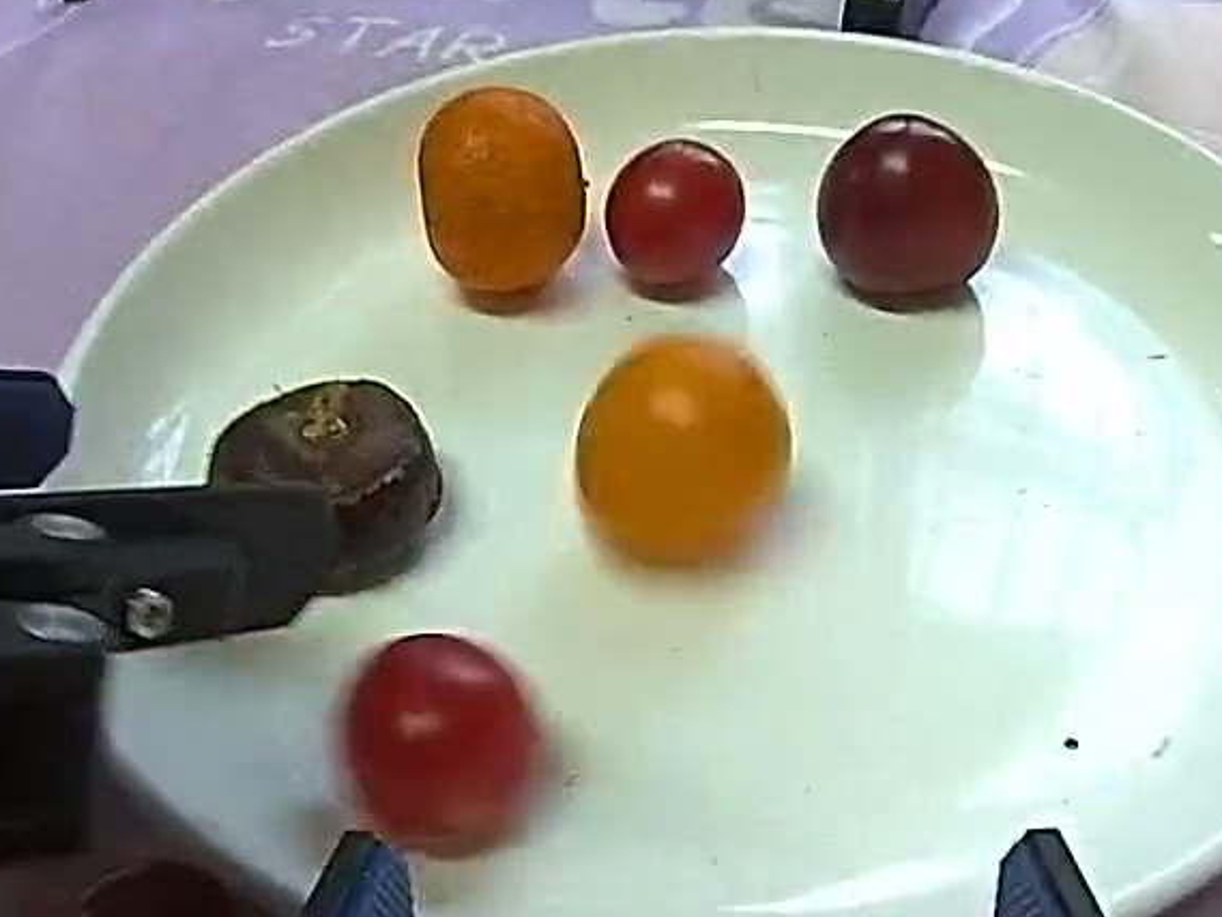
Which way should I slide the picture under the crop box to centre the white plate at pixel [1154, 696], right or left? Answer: left
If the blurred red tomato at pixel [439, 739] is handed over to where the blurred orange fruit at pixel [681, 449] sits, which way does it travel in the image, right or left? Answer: right
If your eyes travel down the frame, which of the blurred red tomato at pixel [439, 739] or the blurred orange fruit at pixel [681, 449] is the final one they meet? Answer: the blurred red tomato
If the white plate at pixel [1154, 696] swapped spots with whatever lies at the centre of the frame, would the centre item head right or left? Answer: right
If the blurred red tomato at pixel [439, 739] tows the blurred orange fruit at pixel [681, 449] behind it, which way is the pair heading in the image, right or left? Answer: left
